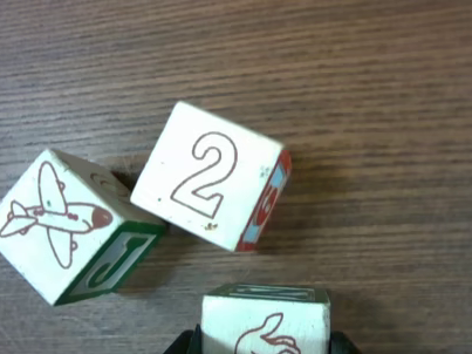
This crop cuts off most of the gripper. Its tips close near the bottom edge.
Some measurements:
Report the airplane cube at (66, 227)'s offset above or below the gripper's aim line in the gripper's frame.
Up 1.1 inches
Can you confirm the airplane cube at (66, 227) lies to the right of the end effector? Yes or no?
No
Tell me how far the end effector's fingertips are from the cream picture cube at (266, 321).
0.5 inches
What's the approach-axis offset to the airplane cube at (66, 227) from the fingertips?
0.5 inches
